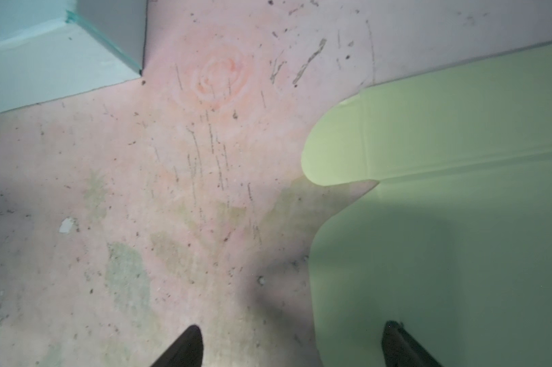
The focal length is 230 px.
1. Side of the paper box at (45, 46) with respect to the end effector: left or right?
left
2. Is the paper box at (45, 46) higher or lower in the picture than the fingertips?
higher
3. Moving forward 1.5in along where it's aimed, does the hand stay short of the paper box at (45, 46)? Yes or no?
yes
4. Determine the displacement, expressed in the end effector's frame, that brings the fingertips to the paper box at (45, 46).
5.3in left / 4.1in up / 3.7in forward
